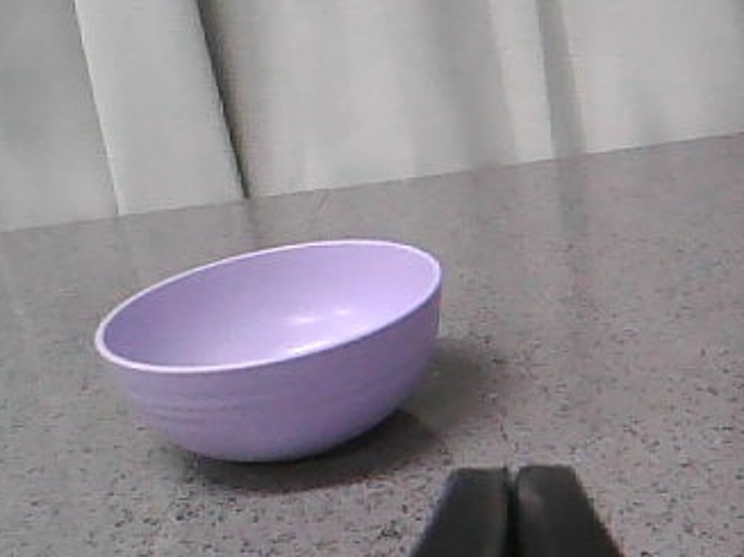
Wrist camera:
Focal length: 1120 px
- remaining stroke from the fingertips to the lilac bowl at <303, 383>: 25 centimeters.
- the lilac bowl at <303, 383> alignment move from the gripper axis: Left by 7 centimeters, then down by 10 centimeters.
